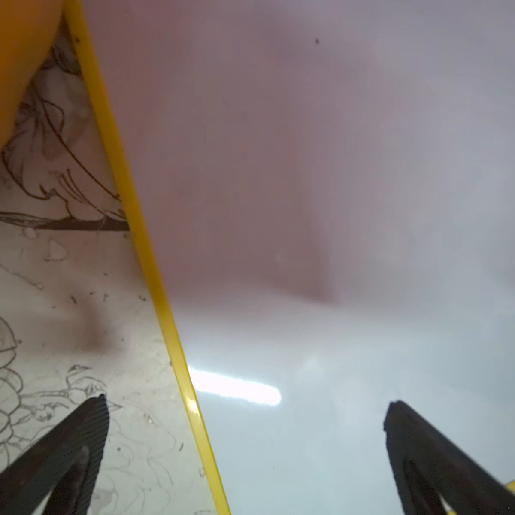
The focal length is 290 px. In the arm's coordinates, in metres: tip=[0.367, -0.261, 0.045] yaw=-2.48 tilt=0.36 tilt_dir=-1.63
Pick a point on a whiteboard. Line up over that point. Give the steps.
Whiteboard: at (356, 145)
Where the gripper would land: (230, 361)
Error right in the picture ≈ 0.052 m
Error up in the picture ≈ 0.083 m
Picture right, in the arm's axes = (cos(yaw), sin(yaw)) = (cos(-2.48), sin(-2.48)) = (-0.789, -0.614)
Picture up, in the arm's axes = (-sin(yaw), cos(yaw)) = (0.614, -0.789)
Move = error right * picture right + error up * picture up = 0.052 * (-0.789, -0.614) + 0.083 * (0.614, -0.789) = (0.010, -0.097) m
Goal = tip + move = (0.367, -0.261) + (0.010, -0.097) = (0.377, -0.358) m
Distance to move = sqrt(0.010^2 + (-0.097)^2) = 0.098 m
Lined up before moving (within 0.02 m)? 0.098 >= 0.02, so no
